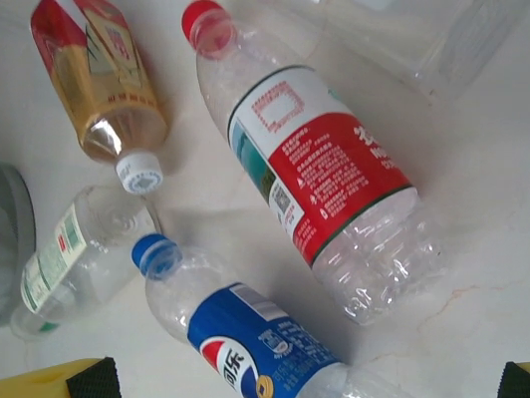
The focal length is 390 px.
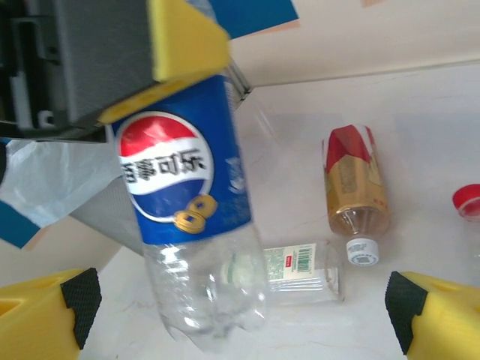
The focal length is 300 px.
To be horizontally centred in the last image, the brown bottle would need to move left.
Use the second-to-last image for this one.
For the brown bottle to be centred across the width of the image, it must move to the right.
